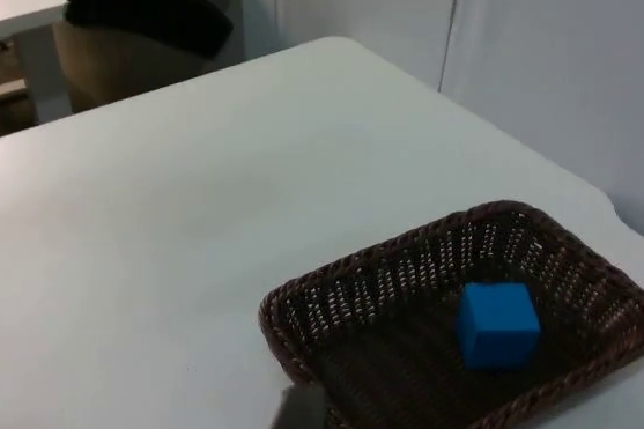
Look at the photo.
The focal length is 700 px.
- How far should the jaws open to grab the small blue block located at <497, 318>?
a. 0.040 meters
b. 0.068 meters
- b
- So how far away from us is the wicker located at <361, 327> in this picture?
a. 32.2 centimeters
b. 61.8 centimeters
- b
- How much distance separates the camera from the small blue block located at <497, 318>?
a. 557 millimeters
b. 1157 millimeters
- a
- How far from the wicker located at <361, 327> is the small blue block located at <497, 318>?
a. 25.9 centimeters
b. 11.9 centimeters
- b
